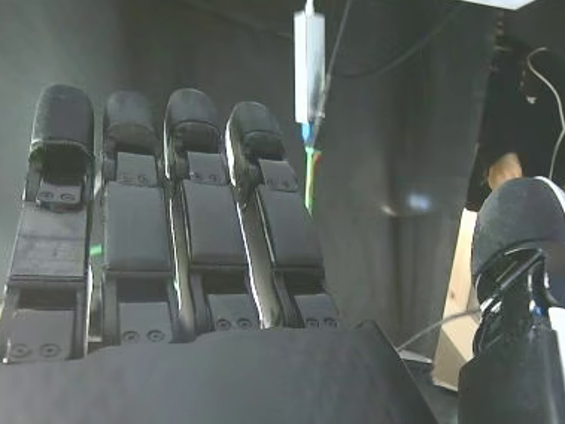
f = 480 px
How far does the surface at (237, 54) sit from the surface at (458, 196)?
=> roughly 509 mm
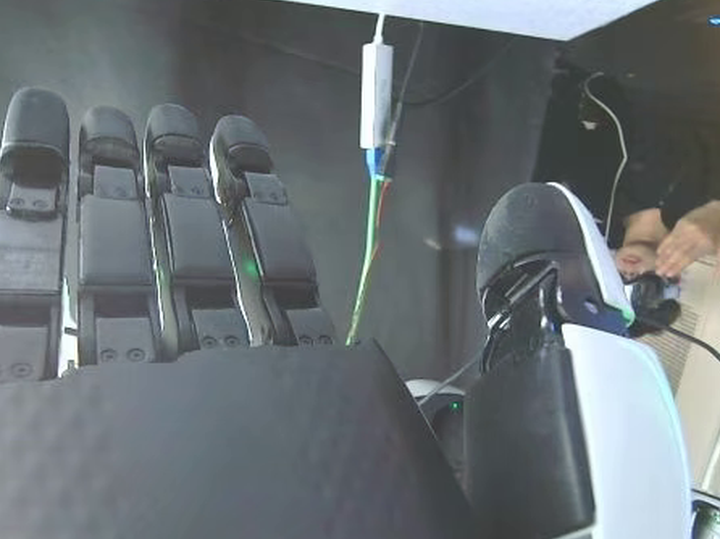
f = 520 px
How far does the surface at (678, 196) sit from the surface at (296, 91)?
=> roughly 906 mm
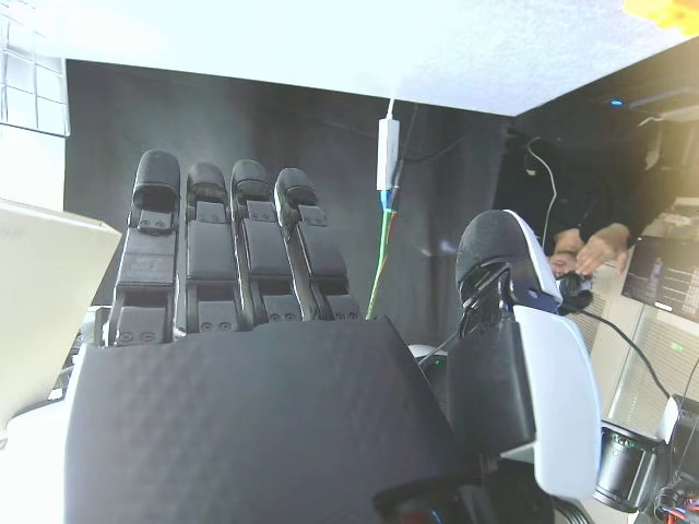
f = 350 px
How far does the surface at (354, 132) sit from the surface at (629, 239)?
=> roughly 851 mm
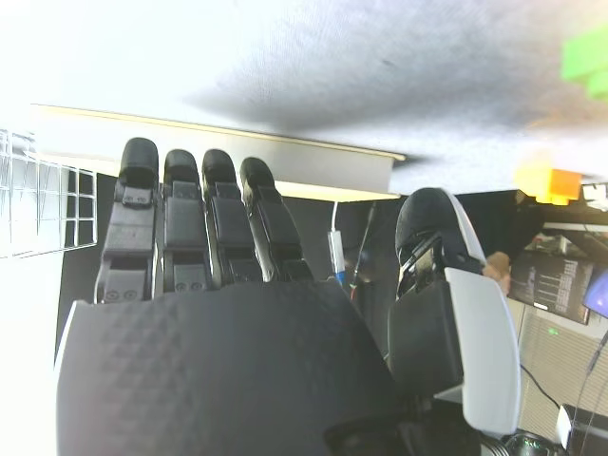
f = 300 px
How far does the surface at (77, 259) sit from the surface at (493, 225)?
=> roughly 1279 mm
